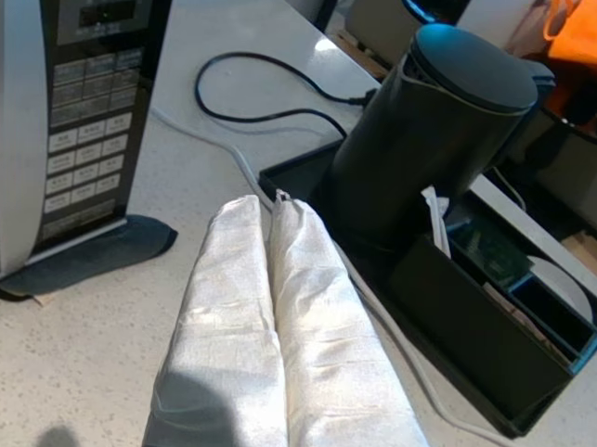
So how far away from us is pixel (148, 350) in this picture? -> Estimated at 0.465 meters.
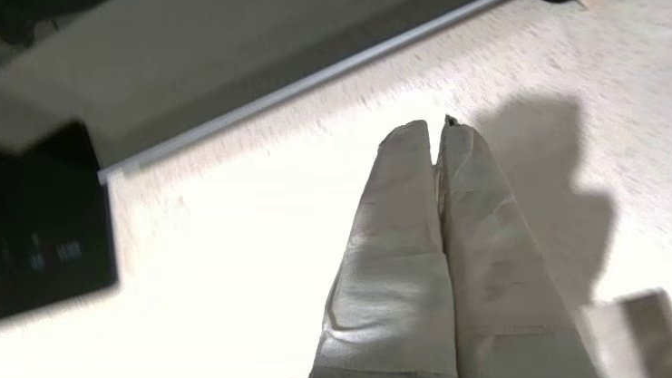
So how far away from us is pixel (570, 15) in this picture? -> Estimated at 0.404 meters.
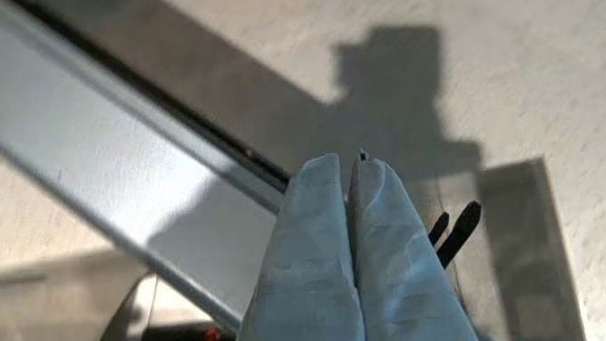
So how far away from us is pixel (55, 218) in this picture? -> Estimated at 0.441 meters.
